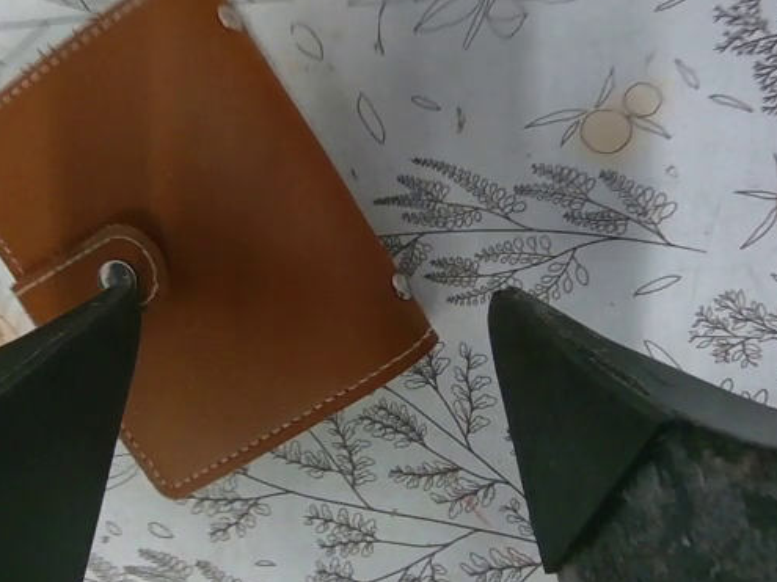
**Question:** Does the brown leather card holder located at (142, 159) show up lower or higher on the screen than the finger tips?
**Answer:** Higher.

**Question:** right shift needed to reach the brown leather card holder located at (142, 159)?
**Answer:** no

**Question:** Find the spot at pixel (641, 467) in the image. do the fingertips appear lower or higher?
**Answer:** Higher.

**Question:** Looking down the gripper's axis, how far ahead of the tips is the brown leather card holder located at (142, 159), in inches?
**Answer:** 1.1 in.

